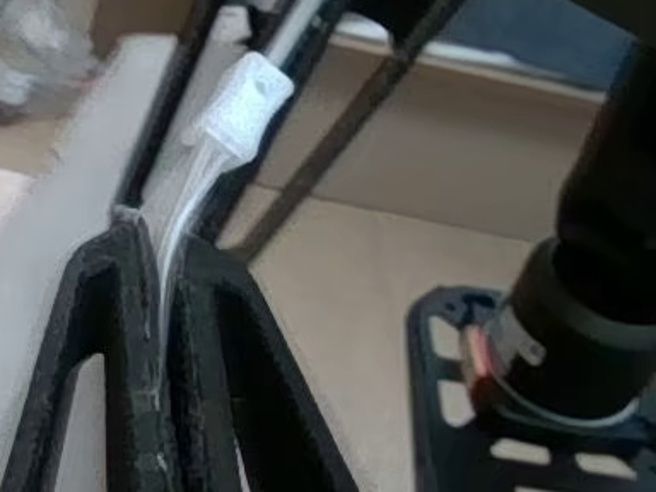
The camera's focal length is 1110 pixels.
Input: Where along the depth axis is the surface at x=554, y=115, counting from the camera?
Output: 158.1 centimetres
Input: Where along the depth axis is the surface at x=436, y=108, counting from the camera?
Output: 155.7 centimetres
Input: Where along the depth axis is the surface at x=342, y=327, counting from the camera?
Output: 149.1 centimetres
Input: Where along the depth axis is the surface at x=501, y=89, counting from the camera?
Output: 154.3 centimetres
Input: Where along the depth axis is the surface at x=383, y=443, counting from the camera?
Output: 137.0 centimetres
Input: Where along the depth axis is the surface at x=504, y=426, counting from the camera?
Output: 63.1 centimetres
